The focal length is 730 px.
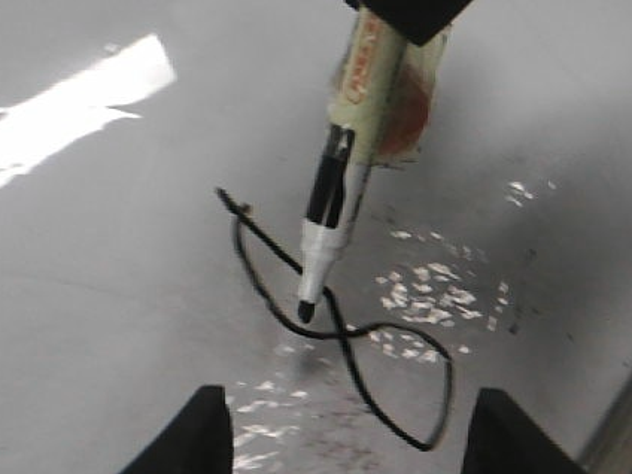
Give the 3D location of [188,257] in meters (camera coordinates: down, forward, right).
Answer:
(0.006, 0.236, -0.041)

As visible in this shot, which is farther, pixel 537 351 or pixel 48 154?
pixel 537 351

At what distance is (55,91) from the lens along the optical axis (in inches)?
9.66

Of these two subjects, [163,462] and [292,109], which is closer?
[163,462]

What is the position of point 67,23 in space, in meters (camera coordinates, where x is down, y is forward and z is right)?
(-0.073, 0.258, -0.085)

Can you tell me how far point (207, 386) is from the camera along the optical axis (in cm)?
11.8

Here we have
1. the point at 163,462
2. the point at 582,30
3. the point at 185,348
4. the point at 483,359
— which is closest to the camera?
the point at 163,462

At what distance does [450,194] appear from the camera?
0.28 m

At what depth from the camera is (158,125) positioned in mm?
253

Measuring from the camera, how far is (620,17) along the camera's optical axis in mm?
368

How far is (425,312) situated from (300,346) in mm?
49

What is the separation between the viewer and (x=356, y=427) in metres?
0.23

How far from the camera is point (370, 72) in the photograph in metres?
0.20

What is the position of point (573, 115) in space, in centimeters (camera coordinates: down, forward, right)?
(-5.4, 32.5, 11.5)

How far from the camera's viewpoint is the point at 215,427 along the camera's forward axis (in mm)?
109

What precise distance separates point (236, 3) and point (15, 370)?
0.521 ft

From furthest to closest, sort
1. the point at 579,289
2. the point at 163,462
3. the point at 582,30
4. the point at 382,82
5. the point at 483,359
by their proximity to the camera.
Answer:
the point at 582,30, the point at 579,289, the point at 483,359, the point at 382,82, the point at 163,462

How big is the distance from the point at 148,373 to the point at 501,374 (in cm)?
12.0

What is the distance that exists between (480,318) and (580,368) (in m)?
0.04

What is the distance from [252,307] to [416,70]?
90 mm

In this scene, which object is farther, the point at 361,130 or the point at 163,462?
the point at 361,130

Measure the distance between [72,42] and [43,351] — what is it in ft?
0.35

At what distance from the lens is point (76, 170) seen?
23.6cm
